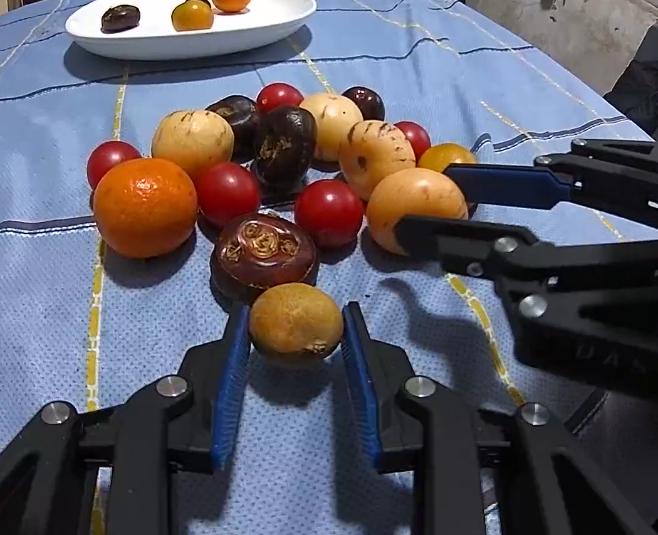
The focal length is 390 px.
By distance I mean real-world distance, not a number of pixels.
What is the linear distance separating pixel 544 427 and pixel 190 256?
144mm

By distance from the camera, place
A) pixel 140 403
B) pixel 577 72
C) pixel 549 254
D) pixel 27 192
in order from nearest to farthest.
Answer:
pixel 140 403 < pixel 549 254 < pixel 27 192 < pixel 577 72

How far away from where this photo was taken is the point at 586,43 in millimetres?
1060

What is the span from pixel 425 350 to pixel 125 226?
12.4 centimetres

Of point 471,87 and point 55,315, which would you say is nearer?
point 55,315

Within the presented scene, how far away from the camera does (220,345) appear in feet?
0.317

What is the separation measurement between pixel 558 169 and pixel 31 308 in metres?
0.230

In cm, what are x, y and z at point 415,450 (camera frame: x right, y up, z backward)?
(1.8, -3.7, -7.0)

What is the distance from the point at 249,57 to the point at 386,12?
0.890ft

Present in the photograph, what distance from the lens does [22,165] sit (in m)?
0.176

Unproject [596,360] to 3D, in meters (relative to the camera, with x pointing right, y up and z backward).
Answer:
(0.064, -0.024, -0.073)

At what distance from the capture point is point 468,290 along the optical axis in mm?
165

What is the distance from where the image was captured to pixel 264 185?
19.0cm

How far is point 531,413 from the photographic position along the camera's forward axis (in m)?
0.072

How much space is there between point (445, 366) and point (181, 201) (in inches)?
4.76

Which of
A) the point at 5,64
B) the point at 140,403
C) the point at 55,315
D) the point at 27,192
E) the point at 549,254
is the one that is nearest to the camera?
the point at 140,403

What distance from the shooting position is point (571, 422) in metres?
0.125

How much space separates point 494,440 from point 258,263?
9.9 centimetres

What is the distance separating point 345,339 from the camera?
0.372ft

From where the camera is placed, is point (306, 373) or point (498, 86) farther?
point (498, 86)

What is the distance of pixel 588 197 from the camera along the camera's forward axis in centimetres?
13.0

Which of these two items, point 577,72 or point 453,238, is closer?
point 453,238

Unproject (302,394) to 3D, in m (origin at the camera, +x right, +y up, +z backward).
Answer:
(-0.008, -0.045, -0.130)
